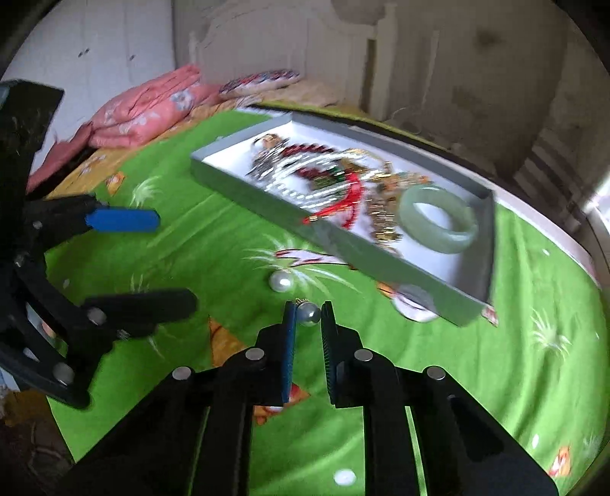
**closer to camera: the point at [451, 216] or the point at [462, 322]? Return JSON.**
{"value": "point at [462, 322]"}

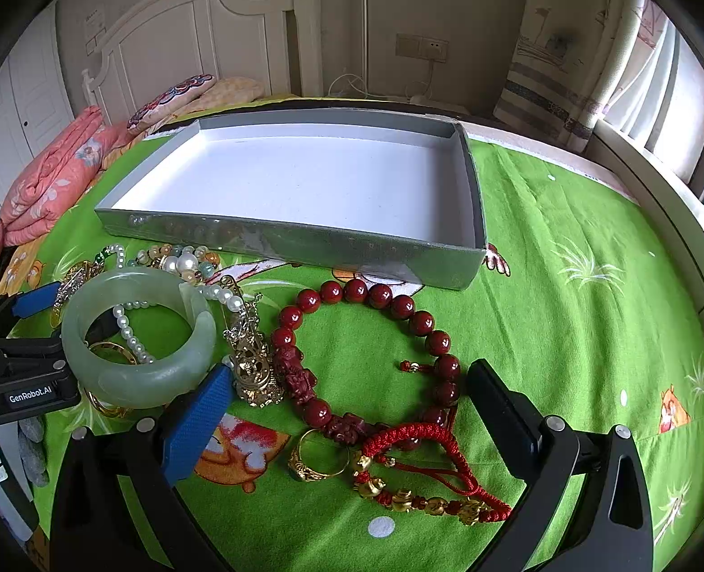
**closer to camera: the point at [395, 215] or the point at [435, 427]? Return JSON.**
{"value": "point at [435, 427]"}

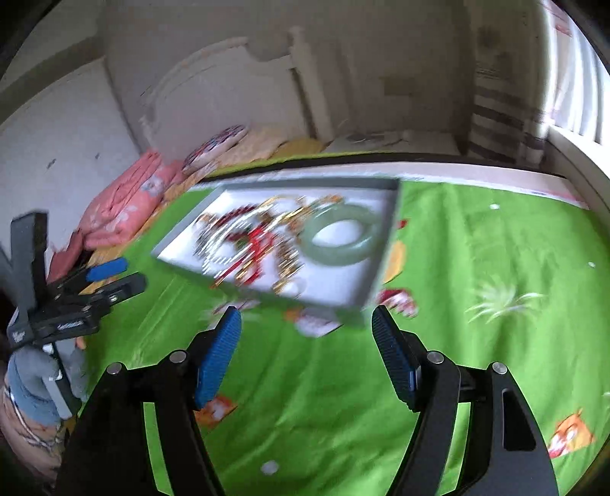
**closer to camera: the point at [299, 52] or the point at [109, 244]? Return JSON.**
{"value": "point at [299, 52]"}

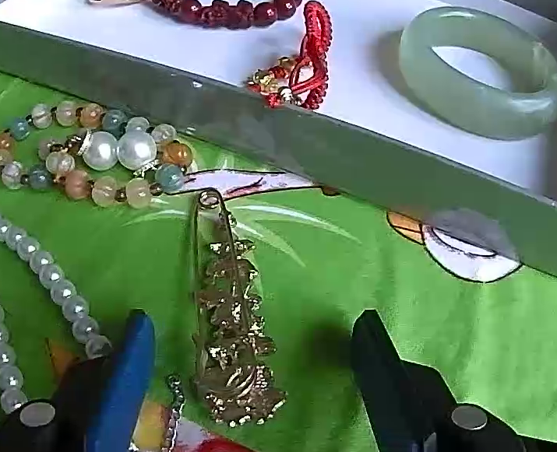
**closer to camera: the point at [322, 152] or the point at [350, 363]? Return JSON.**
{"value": "point at [350, 363]"}

